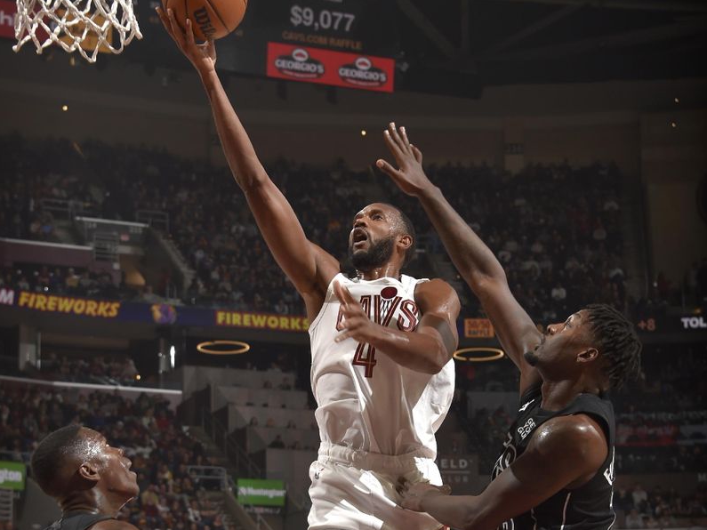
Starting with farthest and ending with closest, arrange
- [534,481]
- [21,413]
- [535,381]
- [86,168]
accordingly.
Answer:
[86,168], [21,413], [535,381], [534,481]

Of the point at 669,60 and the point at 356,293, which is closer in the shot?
the point at 356,293

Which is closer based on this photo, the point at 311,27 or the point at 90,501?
the point at 90,501

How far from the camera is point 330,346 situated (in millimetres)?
4074

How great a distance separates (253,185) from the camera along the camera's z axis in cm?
412

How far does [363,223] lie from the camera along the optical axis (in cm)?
430

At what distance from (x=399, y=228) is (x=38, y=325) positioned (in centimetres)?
1767

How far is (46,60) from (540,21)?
1193cm

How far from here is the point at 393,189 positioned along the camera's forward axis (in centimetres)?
2483

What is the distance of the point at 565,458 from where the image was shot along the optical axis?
9.94ft

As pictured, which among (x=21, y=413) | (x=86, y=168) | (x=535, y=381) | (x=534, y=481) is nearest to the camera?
(x=534, y=481)

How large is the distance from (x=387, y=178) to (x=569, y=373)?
73.2ft

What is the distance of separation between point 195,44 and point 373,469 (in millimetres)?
1942

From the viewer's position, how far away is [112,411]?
18670 mm

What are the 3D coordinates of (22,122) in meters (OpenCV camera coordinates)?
(-7.82, -3.38, 23.31)

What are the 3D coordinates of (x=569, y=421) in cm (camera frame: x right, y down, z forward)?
(68, 49, 308)

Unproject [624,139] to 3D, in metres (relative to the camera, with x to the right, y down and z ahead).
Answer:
(6.96, -3.23, 25.30)

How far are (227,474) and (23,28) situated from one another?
13.9 metres

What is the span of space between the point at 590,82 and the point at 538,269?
19.4 ft

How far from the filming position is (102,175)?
74.6ft

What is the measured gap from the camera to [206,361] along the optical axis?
888 inches

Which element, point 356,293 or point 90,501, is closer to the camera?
point 90,501

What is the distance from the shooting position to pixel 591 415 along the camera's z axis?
10.3ft
